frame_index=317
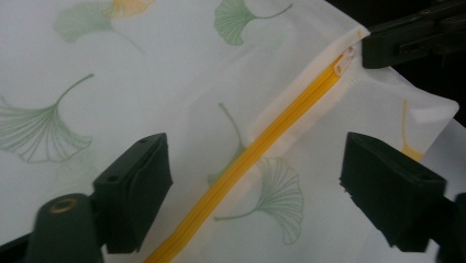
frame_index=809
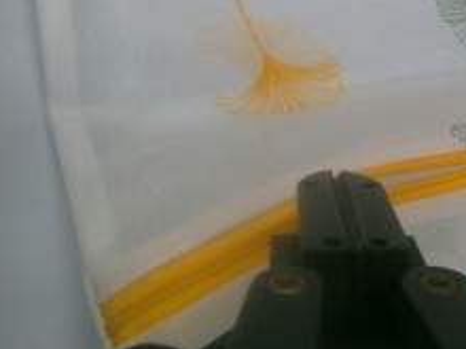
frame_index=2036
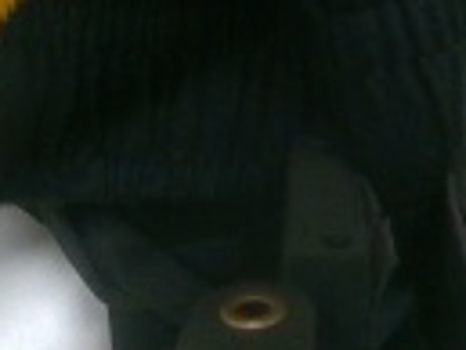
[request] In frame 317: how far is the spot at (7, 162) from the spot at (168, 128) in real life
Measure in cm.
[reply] 8.3
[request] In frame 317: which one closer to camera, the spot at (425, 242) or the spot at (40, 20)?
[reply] spot at (425, 242)
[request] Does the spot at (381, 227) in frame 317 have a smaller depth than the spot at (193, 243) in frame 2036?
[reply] yes
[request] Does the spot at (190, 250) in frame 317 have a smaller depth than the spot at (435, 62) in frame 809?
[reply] yes
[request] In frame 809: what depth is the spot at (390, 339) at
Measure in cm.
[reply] 7.8
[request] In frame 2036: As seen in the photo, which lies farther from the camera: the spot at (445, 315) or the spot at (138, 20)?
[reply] spot at (138, 20)
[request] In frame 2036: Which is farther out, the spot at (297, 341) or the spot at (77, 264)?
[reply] spot at (77, 264)
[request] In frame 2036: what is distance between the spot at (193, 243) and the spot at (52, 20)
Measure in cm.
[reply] 3.9
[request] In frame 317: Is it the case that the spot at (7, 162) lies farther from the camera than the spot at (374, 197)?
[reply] yes
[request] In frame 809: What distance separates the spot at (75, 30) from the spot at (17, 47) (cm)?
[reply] 1.9
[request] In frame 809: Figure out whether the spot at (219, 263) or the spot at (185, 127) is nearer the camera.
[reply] spot at (219, 263)
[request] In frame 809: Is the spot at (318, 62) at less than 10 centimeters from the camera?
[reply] no
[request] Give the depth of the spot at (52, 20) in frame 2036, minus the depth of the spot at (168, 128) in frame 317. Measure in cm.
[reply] -4.1
